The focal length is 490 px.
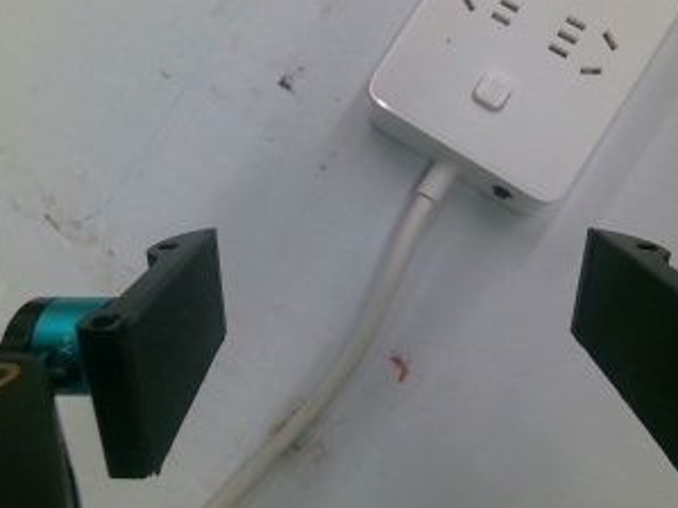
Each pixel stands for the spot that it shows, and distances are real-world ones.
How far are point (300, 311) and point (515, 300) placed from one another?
9.2 centimetres

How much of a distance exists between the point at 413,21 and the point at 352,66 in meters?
0.040

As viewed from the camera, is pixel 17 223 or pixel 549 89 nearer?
pixel 549 89

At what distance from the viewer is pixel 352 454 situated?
20.7 cm

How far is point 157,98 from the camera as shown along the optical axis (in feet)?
0.762

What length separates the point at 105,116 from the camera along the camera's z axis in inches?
9.24

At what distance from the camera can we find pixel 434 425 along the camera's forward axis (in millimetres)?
204

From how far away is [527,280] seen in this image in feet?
0.670

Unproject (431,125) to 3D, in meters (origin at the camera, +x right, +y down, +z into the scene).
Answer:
(0.035, -0.049, 0.186)

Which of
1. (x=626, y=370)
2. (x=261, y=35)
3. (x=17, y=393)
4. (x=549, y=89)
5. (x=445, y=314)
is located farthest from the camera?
(x=261, y=35)

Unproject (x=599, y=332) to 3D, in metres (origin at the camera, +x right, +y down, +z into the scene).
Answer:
(0.056, 0.017, 0.103)

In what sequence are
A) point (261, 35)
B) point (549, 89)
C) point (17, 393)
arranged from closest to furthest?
point (17, 393) → point (549, 89) → point (261, 35)

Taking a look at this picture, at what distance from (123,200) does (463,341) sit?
16.5 cm

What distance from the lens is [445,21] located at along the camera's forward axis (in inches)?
7.45

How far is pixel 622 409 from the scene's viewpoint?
19.6 centimetres

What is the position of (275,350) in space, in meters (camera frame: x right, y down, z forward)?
(-0.027, 0.042, 0.215)

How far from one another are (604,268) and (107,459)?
0.323 ft

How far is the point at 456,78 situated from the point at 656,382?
0.450ft

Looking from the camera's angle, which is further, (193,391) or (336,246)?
(336,246)

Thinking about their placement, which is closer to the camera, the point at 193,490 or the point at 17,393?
the point at 17,393

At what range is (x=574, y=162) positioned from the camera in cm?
17.9

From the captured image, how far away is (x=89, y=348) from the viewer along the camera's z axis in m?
0.072

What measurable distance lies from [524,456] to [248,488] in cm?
11.6
